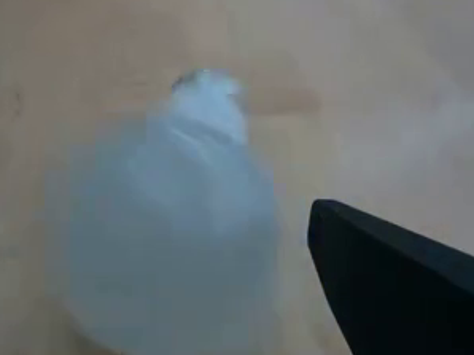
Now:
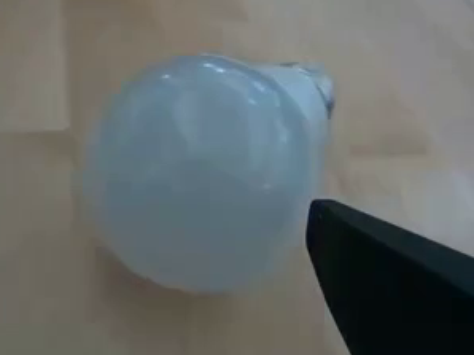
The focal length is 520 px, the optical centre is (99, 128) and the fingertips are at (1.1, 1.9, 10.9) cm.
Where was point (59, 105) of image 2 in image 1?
out of view
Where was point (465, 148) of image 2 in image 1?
[351, 108]
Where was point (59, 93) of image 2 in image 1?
out of view
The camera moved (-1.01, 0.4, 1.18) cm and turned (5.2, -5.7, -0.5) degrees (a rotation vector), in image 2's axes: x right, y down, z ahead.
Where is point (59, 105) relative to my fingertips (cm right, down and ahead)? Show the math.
Same point in image 1: out of view, so can't triangulate
Depth ≈ 19.4 cm
Right of the camera = (x − centre x) × depth ÷ focal length = (59 − 99) × 19.4 ÷ 520 = -1.5 cm
Down from the camera = (y − centre y) × depth ÷ focal length = (105 − 128) × 19.4 ÷ 520 = -0.9 cm
Offset = (right, down, depth) − fingertips = (-1.5, -0.9, 19.4) − (1.1, 1.9, 10.9) = (-2.6, -2.8, 8.5) cm
Is that point where the fingertips would close? no
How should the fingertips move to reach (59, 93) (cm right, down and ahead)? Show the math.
Same point in image 1: out of view, so can't triangulate
Depth ≈ 19.9 cm
Right of the camera = (x − centre x) × depth ÷ focal length = (59 − 99) × 19.9 ÷ 520 = -1.5 cm
Down from the camera = (y − centre y) × depth ÷ focal length = (93 − 128) × 19.9 ÷ 520 = -1.3 cm
Offset = (right, down, depth) − fingertips = (-1.5, -1.3, 19.9) − (1.1, 1.9, 10.9) = (-2.6, -3.2, 9.0) cm
Is that point where the fingertips would close? no
